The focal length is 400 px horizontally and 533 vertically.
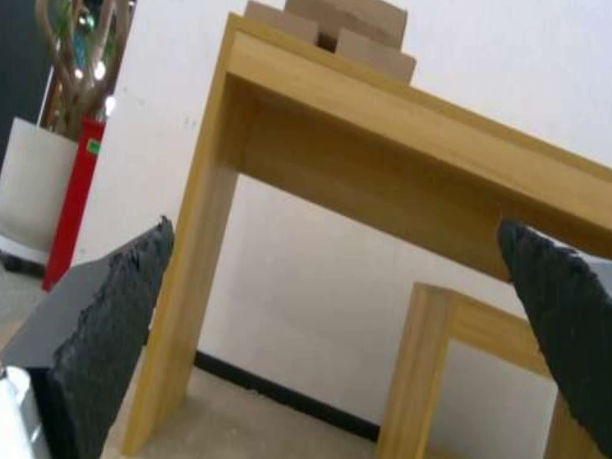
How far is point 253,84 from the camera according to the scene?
902 millimetres

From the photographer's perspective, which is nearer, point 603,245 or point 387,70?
point 387,70

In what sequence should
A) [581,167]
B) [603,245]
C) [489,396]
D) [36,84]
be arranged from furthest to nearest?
[36,84] → [489,396] → [603,245] → [581,167]

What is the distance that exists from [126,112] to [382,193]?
99.5 centimetres

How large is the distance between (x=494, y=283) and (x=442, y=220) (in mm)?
465

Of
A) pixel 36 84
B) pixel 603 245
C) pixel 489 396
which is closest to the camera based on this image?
pixel 603 245

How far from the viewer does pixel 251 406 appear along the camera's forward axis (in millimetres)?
1324

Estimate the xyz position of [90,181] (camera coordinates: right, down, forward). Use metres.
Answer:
(-0.885, -0.149, 1.618)

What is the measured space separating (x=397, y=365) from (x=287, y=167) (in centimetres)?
61.1

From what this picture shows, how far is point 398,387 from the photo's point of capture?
1248 millimetres

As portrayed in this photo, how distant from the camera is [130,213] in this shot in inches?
58.43

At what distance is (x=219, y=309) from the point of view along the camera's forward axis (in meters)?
1.475

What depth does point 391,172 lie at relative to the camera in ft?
3.862

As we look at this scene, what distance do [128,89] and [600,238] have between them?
5.159 feet

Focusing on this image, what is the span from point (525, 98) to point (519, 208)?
1.925 feet

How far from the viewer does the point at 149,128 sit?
1.500 metres

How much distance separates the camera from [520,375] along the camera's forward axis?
1.455 m

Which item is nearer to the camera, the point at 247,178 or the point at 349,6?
the point at 349,6

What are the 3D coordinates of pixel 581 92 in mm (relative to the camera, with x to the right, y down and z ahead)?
(1052, -394, 1511)

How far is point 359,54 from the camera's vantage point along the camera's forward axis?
35.21 inches

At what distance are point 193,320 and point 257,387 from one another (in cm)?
44.4

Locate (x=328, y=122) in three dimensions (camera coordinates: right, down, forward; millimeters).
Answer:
(56, -205, 1020)

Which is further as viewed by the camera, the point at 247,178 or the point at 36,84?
the point at 36,84
